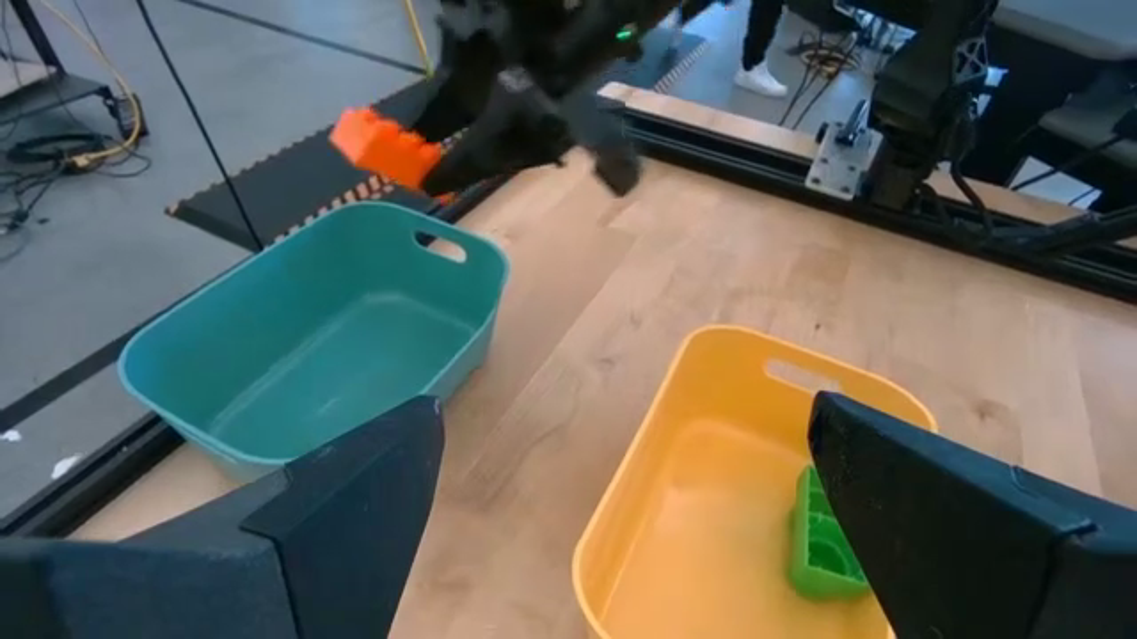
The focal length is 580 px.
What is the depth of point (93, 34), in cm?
286.0
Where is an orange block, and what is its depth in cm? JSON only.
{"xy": [384, 149], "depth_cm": 29.5}
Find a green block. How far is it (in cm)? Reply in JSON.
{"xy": [826, 575], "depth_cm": 29.1}
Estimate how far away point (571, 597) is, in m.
0.31
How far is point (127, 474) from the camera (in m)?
0.33
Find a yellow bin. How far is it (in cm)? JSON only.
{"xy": [681, 558], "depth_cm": 32.3}
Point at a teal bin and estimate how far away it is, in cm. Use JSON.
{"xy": [341, 327], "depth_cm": 42.9}
